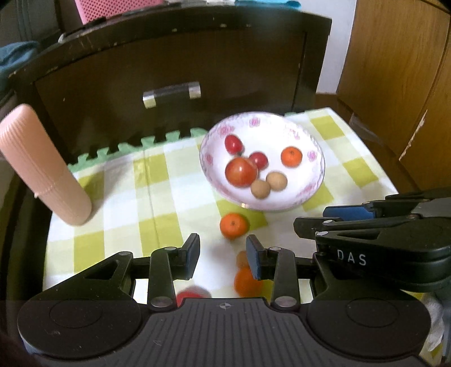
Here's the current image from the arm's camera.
What's the grasp width for the loose orange? Give it in millimetres. Digits only.
35

distance the metal drawer handle at pixel (x=171, y=94) and the white floral plate at pixel (x=315, y=180)
Give it in millimetres. Digits only.
250

what depth is the large tomato at
Give it in millimetres. Digits only.
270

Give the depth of the loose orange relative to the camera. Give it in millimetres. Digits only.
250

The loose orange at pixel (x=234, y=225) from the large tomato at pixel (x=241, y=172), distance? Give it in millimetres. Digits only.
69

